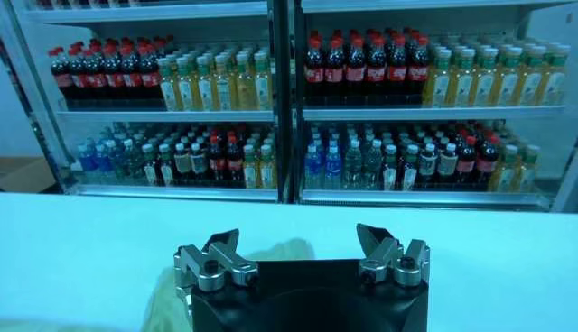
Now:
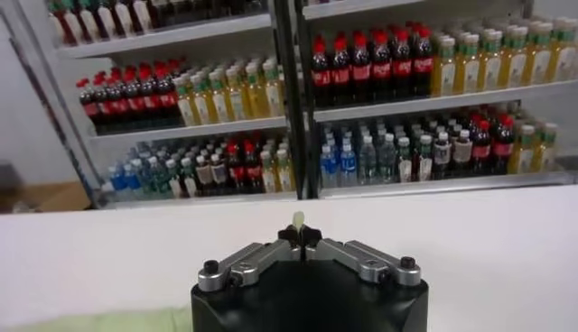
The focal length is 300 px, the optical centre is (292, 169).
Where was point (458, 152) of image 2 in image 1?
[443, 165]
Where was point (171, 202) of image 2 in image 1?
[144, 189]
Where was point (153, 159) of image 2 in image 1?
[129, 141]
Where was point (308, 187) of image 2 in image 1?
[290, 186]
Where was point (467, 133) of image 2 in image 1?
[453, 146]
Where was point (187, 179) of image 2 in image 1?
[163, 167]
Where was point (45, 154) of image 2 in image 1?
[9, 125]
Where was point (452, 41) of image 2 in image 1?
[449, 52]
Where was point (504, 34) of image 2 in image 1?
[499, 52]
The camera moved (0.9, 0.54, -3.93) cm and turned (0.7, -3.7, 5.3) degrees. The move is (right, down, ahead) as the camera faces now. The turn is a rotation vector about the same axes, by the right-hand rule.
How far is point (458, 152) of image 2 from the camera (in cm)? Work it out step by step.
Same point in image 1: (443, 165)
Lens distortion: small
Without the rotation = (443, 165) rotated by (-0.7, 3.7, -5.3) degrees = (467, 153)
Shift in x = 467 - 458 = 9 px, too small to triangulate
Depth: about 110.8 cm
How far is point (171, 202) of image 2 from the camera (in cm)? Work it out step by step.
Same point in image 1: (144, 189)
Lens distortion: small
Without the rotation = (144, 189) rotated by (-0.7, 3.7, -5.3) degrees = (170, 204)
Shift in y = 204 - 202 = 2 px, too small to triangulate
Depth: about 133.3 cm
